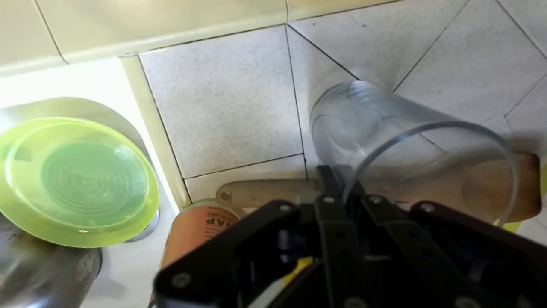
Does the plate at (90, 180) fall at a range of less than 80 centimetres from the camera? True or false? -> True
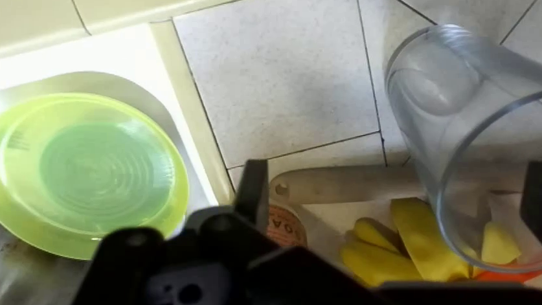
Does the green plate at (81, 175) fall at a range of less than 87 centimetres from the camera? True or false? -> True
